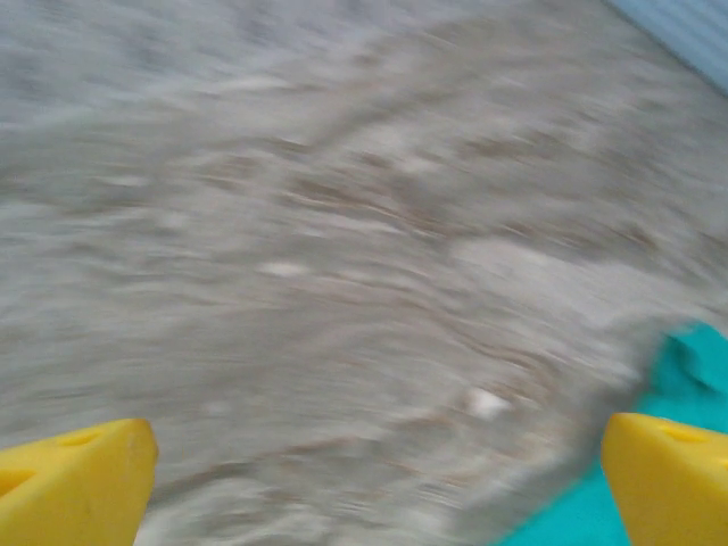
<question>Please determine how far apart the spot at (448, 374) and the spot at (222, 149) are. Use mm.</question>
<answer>Roughly 292 millimeters.</answer>
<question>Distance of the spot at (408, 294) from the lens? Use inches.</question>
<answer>Roughly 13.3 inches.</answer>
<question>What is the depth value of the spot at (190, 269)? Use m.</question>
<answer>Roughly 0.351 meters.</answer>
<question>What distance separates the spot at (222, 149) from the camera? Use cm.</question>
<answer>Roughly 42.1 centimeters.</answer>
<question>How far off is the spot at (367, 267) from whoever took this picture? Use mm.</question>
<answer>Roughly 351 millimeters.</answer>
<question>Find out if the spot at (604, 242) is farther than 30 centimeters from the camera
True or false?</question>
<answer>True.</answer>
